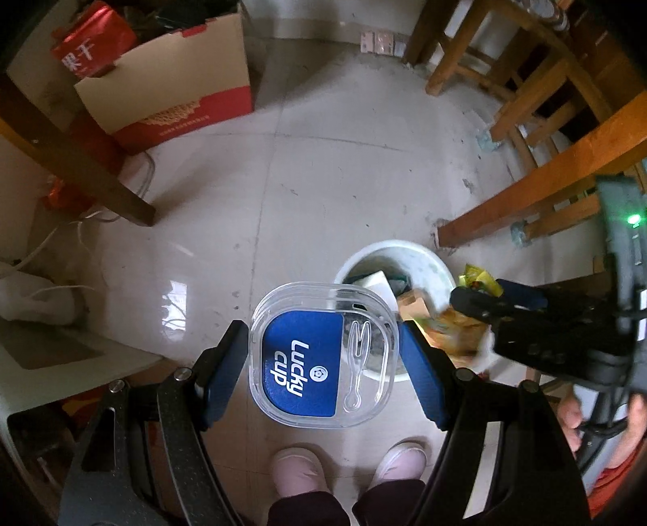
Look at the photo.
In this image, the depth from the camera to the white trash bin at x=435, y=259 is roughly 31.4 centimeters.
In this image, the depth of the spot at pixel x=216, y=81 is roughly 38.5 centimeters.
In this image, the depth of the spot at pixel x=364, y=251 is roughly 30.0 centimeters.
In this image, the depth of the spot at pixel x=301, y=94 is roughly 55.6 centimeters.
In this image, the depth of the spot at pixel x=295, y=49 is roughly 60.6 centimeters.
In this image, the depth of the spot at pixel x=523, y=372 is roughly 47.1 centimeters.
